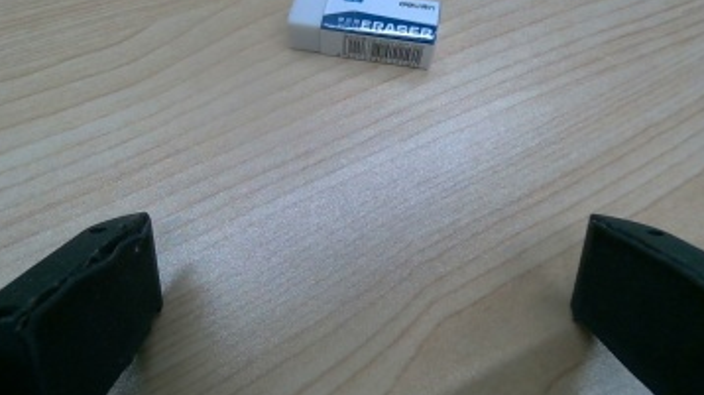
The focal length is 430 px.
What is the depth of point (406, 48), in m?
0.121
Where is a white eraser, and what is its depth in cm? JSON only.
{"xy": [358, 24], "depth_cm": 12.0}
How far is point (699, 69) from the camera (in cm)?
12.7
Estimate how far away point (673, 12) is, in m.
0.138
